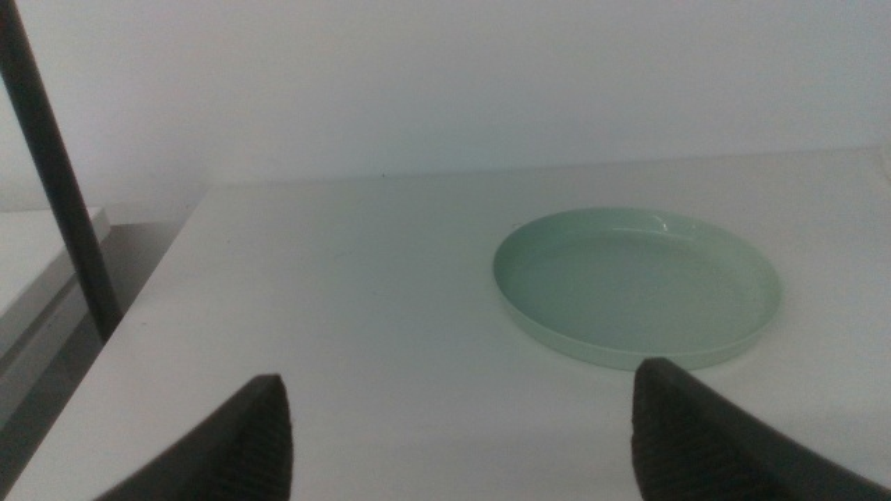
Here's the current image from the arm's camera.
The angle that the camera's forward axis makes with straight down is 61°.
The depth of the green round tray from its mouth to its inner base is 0.015m.
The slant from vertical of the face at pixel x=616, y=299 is 90°.
